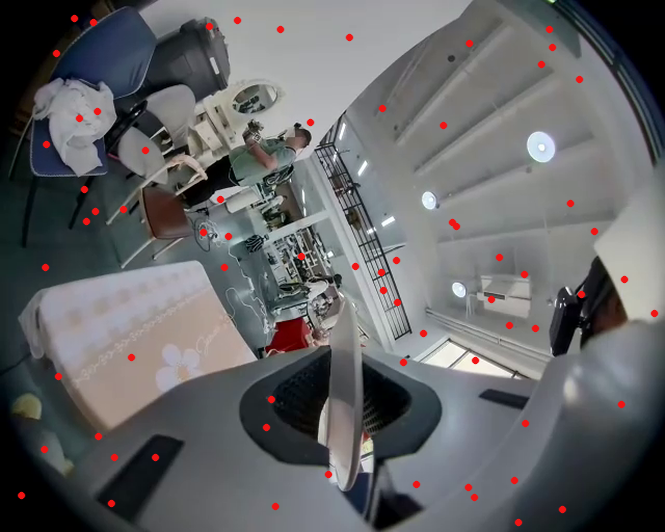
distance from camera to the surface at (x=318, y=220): 4.72 m.
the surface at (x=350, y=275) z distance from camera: 5.39 m.
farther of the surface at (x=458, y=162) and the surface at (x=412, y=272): The surface at (x=412, y=272).
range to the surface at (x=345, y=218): 4.84 m.
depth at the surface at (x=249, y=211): 4.70 m.
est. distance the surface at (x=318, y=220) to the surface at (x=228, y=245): 2.93 m.
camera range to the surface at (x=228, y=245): 2.30 m.
